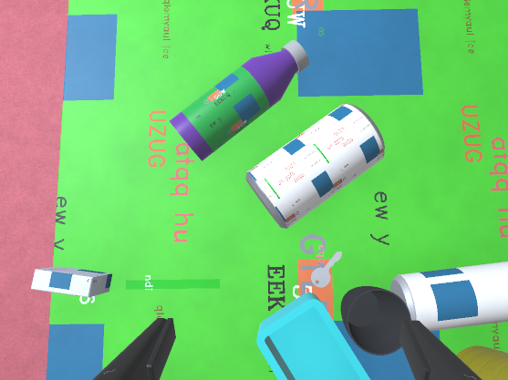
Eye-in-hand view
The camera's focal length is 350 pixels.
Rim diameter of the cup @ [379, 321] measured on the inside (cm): 5
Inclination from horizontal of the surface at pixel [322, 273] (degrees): 1
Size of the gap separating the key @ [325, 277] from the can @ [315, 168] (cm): 5
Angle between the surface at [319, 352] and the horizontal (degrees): 0
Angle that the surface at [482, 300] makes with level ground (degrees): 1
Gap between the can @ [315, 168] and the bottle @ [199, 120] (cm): 4
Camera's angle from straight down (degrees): 9
